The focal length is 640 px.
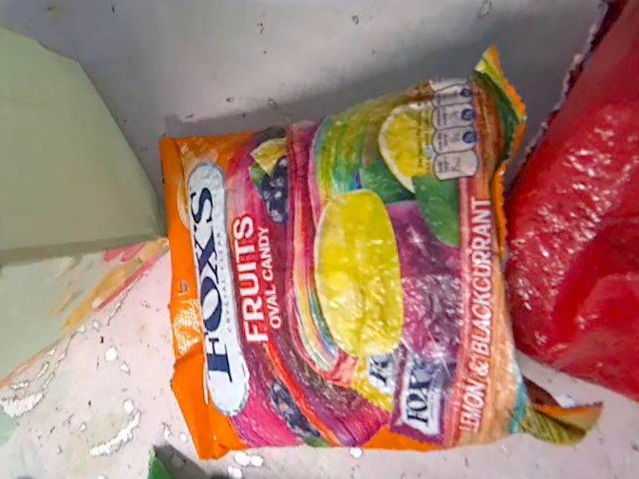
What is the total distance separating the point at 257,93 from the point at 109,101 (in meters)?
0.084

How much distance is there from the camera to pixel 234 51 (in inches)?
11.73

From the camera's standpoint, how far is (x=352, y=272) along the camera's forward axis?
0.231m

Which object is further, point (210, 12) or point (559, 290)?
point (210, 12)

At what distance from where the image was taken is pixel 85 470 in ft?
1.088

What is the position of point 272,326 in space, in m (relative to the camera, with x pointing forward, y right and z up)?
(0.250, -0.019, -0.030)

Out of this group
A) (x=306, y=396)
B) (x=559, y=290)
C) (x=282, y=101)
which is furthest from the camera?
(x=282, y=101)

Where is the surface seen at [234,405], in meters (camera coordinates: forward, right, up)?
(0.268, -0.036, -0.061)

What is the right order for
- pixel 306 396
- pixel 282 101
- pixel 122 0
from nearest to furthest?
1. pixel 306 396
2. pixel 282 101
3. pixel 122 0

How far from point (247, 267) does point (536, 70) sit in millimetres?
123

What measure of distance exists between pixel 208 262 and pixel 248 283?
0.025 m

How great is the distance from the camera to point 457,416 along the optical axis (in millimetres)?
230

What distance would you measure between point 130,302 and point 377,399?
0.136 meters

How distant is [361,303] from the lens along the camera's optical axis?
9.14 inches

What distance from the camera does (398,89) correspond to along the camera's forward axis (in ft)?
0.909

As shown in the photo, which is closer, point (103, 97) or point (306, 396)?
point (306, 396)

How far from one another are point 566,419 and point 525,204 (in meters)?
0.066

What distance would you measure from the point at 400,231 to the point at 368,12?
0.101 metres

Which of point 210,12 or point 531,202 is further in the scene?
point 210,12

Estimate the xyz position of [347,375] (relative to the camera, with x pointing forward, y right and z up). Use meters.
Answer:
(0.241, 0.006, -0.042)

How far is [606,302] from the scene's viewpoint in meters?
0.206

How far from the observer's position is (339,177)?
0.774 feet

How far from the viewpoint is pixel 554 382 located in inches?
10.53
